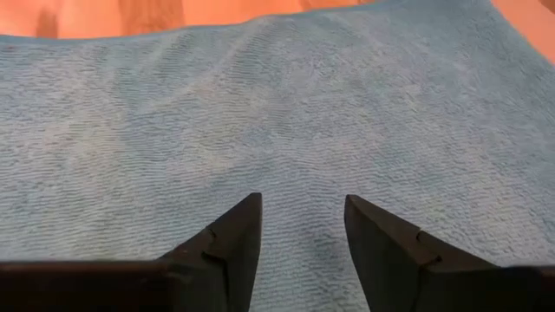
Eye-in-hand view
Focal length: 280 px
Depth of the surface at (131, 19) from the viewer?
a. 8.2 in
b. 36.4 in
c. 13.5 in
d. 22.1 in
a

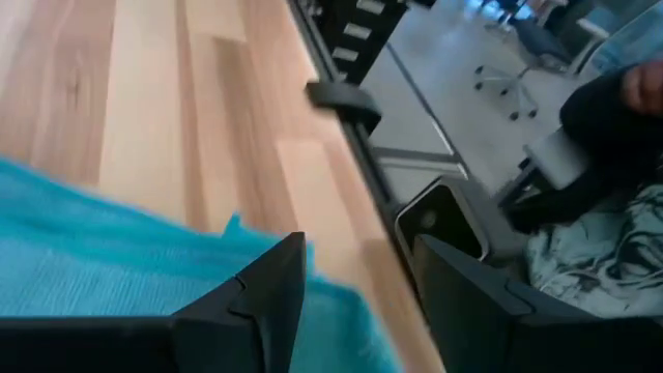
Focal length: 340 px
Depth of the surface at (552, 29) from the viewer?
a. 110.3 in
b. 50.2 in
a

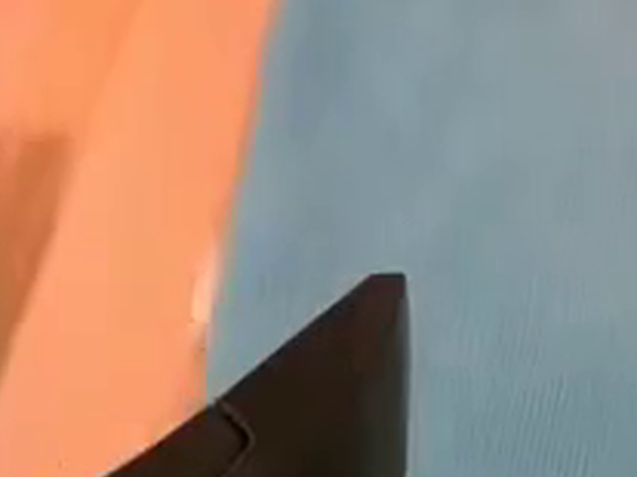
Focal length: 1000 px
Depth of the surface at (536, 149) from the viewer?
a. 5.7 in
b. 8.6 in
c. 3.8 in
b

